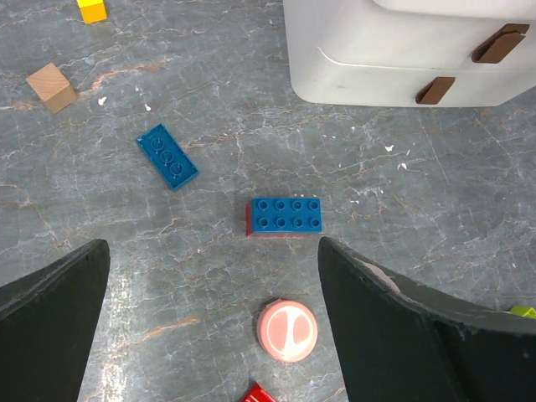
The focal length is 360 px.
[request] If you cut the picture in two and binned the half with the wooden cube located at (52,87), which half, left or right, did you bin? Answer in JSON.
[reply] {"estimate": "left"}
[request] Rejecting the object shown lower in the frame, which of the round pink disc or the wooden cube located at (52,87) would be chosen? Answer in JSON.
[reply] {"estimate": "the wooden cube"}
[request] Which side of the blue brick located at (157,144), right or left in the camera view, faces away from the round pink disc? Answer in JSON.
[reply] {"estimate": "left"}
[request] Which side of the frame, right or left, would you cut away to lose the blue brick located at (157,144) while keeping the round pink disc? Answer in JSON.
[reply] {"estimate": "left"}
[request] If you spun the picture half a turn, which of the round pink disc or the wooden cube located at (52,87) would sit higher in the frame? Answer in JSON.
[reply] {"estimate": "the round pink disc"}
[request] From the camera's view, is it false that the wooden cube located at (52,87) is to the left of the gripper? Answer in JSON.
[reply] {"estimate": "no"}
